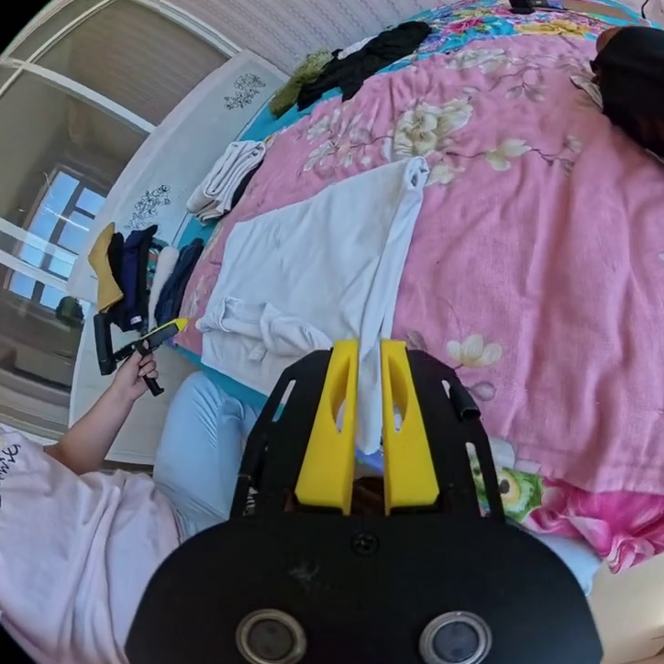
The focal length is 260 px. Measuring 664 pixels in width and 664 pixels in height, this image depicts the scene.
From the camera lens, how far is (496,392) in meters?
0.19

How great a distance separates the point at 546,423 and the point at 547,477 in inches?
2.20

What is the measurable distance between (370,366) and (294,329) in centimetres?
15.4

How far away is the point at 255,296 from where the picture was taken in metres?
0.49

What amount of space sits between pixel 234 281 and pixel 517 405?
0.59 metres

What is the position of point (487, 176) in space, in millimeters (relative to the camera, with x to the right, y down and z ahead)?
(180, -189, 241)

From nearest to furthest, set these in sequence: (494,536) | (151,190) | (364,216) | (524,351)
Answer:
(494,536), (524,351), (364,216), (151,190)

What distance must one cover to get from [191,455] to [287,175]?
0.74m

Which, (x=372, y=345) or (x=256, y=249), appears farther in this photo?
(x=256, y=249)

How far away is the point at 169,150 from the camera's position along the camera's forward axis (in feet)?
3.93

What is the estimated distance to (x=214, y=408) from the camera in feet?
2.06

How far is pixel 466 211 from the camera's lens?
24.8cm

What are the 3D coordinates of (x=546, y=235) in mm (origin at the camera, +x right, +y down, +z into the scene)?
(203, -97, 185)

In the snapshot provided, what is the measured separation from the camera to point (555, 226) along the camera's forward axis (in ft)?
0.58

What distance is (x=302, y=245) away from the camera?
1.461 ft

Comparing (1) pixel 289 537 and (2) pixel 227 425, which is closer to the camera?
(1) pixel 289 537

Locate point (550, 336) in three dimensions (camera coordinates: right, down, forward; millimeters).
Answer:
(181, 2, 166)

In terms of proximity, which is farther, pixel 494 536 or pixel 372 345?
pixel 372 345

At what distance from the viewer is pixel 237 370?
497 millimetres

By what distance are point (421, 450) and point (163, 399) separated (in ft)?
6.46

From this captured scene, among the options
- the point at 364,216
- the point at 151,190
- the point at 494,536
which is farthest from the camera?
the point at 151,190

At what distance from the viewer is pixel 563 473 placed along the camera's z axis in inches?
5.42

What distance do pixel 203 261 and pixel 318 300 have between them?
690 mm
